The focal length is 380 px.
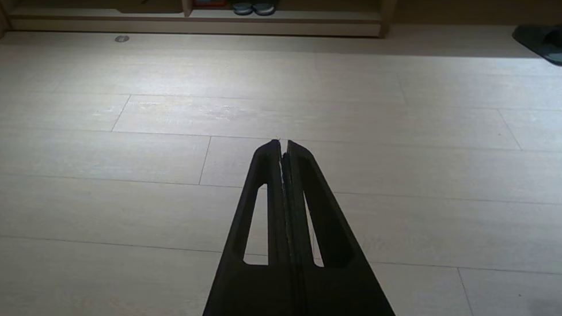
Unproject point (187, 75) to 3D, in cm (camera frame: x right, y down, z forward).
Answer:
(-34.1, -30.0, 134.7)

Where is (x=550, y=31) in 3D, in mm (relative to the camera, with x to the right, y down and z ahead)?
(1010, -473, 1505)

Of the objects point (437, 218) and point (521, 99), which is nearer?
point (437, 218)

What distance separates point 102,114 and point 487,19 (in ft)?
5.30

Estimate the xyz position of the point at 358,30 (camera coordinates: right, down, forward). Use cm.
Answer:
(30.8, -51.5, 155.3)

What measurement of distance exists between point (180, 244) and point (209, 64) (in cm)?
78.8

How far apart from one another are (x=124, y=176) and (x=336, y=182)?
576 mm

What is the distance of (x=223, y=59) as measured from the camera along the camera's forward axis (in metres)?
1.43

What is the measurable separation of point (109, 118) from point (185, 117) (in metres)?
0.25

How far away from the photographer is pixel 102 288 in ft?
2.51

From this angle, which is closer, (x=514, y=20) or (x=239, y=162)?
(x=239, y=162)

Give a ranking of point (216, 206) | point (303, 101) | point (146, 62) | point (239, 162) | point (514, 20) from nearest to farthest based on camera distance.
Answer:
point (216, 206), point (239, 162), point (303, 101), point (146, 62), point (514, 20)

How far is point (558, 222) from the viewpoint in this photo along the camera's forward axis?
3.088 feet

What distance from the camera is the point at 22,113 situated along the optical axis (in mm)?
1170

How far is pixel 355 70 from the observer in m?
1.40

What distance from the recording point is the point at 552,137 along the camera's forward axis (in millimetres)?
1167

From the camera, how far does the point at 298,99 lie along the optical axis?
1.27 meters

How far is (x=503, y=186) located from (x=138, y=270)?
0.94 m

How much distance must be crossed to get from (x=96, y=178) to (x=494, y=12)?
1.78 metres

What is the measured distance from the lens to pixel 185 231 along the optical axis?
0.88 metres

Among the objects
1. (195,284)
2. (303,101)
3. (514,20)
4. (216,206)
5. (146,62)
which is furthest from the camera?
(514,20)

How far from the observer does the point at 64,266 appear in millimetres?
799
